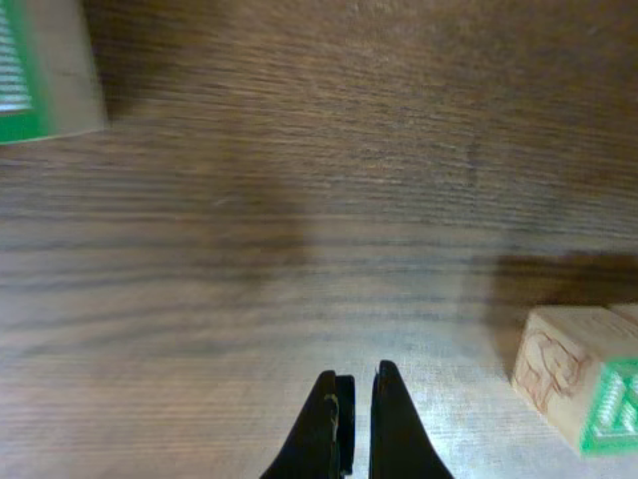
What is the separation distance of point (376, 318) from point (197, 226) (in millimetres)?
55

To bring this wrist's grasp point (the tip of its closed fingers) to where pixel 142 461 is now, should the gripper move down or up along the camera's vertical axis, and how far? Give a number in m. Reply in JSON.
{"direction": "down", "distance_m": 0.028}

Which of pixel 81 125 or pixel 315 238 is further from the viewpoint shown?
pixel 315 238

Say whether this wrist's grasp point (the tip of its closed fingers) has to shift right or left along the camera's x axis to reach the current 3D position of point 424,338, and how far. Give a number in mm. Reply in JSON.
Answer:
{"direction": "right", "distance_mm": 27}

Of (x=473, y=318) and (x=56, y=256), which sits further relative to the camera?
(x=473, y=318)

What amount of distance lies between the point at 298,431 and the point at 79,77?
79 millimetres

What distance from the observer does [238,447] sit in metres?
0.127

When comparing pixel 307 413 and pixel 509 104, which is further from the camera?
pixel 509 104

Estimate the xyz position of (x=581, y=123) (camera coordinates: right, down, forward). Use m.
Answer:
(0.075, -0.033, 0.118)

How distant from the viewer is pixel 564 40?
11.0cm

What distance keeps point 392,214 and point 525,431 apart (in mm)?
98

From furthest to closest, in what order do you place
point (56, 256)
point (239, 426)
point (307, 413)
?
point (239, 426)
point (56, 256)
point (307, 413)

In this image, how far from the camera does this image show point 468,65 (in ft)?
0.353

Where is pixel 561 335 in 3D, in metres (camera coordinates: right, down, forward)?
(0.069, 0.027, 0.118)

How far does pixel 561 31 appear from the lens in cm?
11.0

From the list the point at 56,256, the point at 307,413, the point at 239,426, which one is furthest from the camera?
the point at 239,426

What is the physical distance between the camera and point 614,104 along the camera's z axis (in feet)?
0.388

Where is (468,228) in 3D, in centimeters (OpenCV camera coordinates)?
(4.3, -0.3, 12.1)

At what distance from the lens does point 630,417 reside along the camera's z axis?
111 mm

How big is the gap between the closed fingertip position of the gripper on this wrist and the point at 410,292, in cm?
4.0

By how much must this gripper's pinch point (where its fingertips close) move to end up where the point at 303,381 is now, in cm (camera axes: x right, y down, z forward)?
(-0.9, 0.7, 3.0)

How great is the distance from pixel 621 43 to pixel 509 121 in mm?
39

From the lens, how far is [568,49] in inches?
4.38

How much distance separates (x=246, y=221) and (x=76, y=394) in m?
0.062

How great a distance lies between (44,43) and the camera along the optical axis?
70 mm

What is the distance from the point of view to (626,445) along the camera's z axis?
0.114 m

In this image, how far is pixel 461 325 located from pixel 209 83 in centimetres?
9.7
